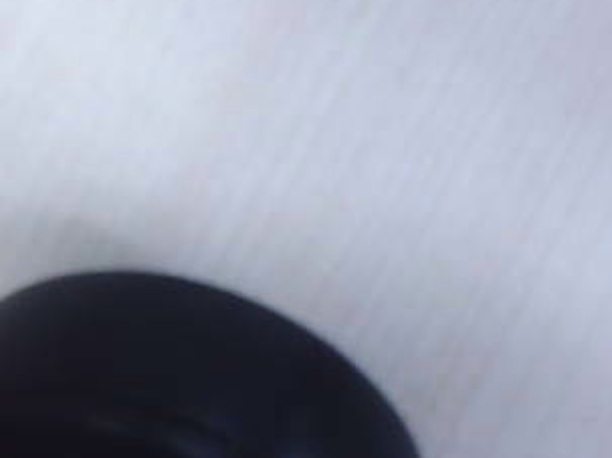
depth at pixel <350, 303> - 11.9 centimetres
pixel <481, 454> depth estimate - 12.3 centimetres
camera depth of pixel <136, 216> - 11.5 centimetres
